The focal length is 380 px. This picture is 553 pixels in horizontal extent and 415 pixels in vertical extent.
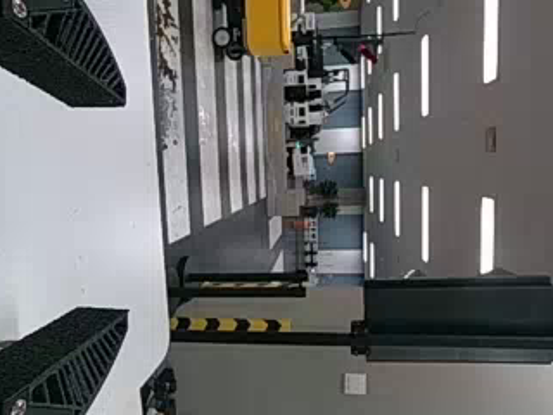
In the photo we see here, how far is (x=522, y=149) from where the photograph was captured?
10.543ft

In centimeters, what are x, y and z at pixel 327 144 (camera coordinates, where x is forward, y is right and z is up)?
(1164.6, 156.3, 195.1)

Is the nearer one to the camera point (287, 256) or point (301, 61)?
point (301, 61)

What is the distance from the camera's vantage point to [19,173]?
0.330m

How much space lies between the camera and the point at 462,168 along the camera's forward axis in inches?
179.98

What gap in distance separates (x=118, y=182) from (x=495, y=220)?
4.002 m

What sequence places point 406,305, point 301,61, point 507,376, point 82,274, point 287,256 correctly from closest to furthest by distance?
point 82,274 < point 406,305 < point 507,376 < point 301,61 < point 287,256

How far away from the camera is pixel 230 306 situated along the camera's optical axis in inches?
101.10

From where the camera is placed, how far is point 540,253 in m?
2.978

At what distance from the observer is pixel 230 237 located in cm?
399.8

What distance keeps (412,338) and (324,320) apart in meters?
0.989

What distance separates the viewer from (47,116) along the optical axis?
14.37 inches

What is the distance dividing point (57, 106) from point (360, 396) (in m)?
2.287

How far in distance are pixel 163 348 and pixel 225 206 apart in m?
3.270

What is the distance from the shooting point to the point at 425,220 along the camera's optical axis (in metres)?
6.098

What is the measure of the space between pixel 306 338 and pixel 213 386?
46.24 inches

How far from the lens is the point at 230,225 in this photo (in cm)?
400.7

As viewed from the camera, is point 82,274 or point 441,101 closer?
point 82,274

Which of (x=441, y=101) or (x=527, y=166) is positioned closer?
(x=527, y=166)

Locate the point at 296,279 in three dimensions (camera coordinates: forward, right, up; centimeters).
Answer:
(265.6, 13.7, -50.6)

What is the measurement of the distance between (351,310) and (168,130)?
169.7cm

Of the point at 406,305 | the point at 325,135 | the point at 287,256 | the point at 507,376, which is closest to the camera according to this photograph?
the point at 406,305

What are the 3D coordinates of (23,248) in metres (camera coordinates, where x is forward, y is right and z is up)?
(0.332, -0.230, -0.037)
